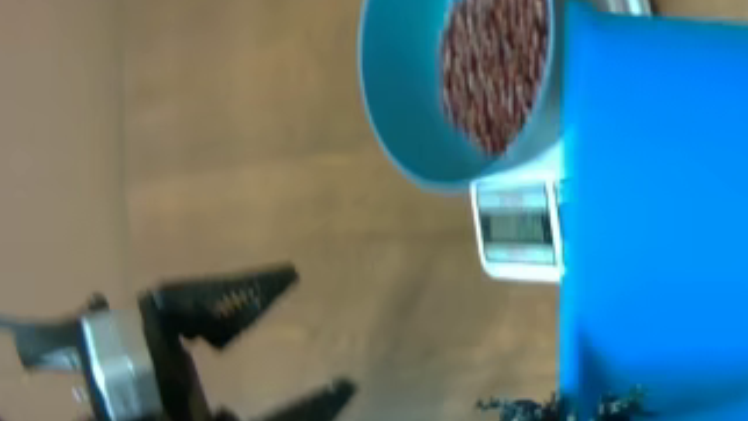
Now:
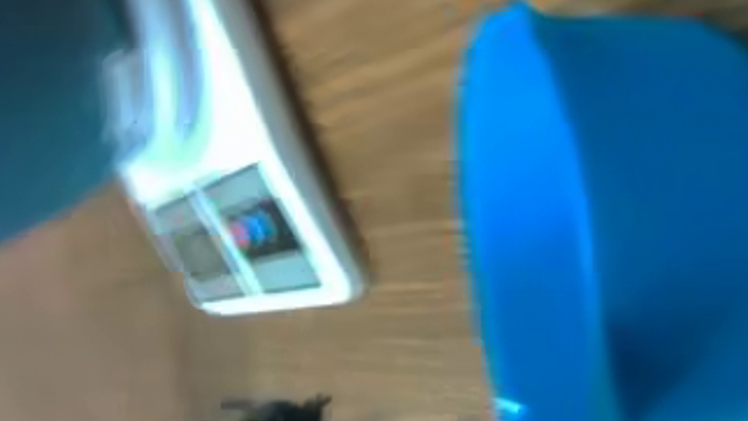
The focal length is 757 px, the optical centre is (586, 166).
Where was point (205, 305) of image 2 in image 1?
[486, 264]
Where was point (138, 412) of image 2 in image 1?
[301, 338]
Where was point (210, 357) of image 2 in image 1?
[442, 304]
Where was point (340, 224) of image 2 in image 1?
hidden
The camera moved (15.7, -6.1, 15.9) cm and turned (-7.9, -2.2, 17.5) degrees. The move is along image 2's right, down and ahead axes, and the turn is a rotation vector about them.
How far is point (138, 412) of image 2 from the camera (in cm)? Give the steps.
In image 1: (301, 338)
Lens distortion: small
Corrected for the turn = (301, 338) rotated by (7.9, 2.2, -17.5) degrees = (387, 301)
Disparity in x = 387 - 138 = 249 px
Pixels from centre = 387 - 586 = -199 px
Depth = (focal length × move right - pixels from centre × move ahead) / disparity = (757 × 15.7 - (-199) × 15.9) / 249 = (11884.9 - (-3164.1)) / 249 = 15049 / 249 = 60.4 cm
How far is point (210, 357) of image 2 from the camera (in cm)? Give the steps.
In image 1: (442, 304)
Lens distortion: small
Corrected for the turn = (442, 304) rotated by (7.9, 2.2, -17.5) degrees = (505, 231)
Disparity in x = 505 - 210 = 295 px
Pixels from centre = 505 - 586 = -81 px
Depth = (focal length × move right - pixels from centre × move ahead) / disparity = (757 × 15.7 - (-81) × 15.9) / 295 = (11884.9 - (-1287.9)) / 295 = 13172.8 / 295 = 44.7 cm
